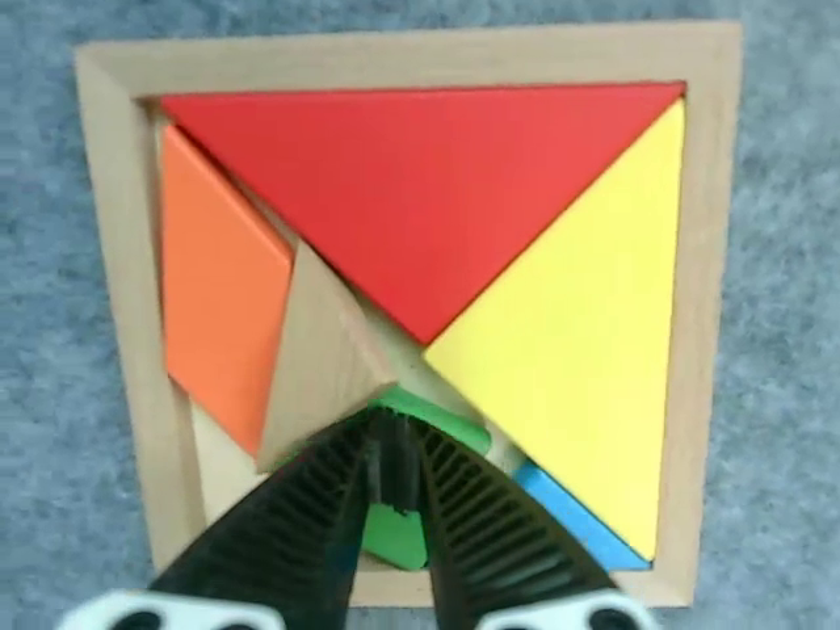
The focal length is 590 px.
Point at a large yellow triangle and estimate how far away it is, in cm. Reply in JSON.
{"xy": [578, 356], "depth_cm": 11.8}
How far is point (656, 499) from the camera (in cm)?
12.6
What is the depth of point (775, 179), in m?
0.12
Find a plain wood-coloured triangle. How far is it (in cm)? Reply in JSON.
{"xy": [320, 361], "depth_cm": 12.0}
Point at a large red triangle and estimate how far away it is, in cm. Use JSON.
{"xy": [420, 183], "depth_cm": 11.1}
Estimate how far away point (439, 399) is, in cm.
12.9
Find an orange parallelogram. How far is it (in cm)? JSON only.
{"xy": [223, 303], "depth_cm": 11.9}
